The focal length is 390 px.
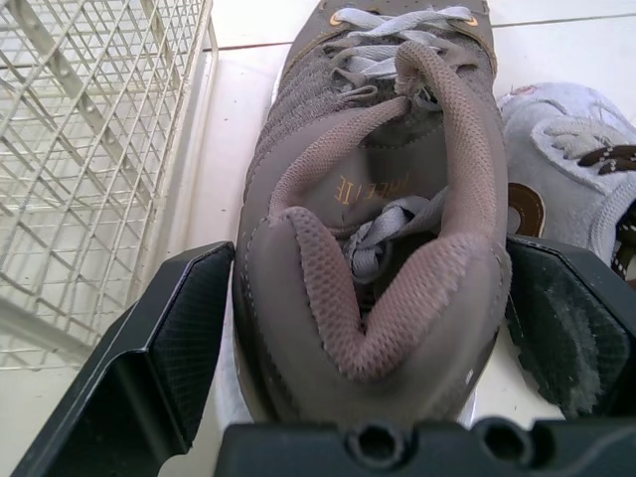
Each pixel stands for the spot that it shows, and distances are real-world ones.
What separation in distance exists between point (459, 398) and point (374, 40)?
0.111 m

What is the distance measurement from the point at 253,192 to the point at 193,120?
14.4cm

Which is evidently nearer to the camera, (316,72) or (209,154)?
(316,72)

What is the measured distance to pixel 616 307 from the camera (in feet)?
0.199

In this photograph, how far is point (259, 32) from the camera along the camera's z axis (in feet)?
0.878

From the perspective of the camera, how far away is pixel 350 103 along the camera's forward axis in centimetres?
10.4

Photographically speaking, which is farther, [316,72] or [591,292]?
[316,72]

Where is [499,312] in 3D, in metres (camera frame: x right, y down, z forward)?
(0.032, 0.013, 0.068)

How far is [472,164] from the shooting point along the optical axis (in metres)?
0.075

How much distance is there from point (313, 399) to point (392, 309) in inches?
0.78

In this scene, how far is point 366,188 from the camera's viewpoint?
0.317 feet

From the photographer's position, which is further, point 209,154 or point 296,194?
point 209,154

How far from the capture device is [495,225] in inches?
2.81

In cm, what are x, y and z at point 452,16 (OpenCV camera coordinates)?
(4.5, -7.5, 13.0)

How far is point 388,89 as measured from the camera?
4.29 inches

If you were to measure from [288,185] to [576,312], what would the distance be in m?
0.062

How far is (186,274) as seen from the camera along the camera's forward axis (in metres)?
0.073
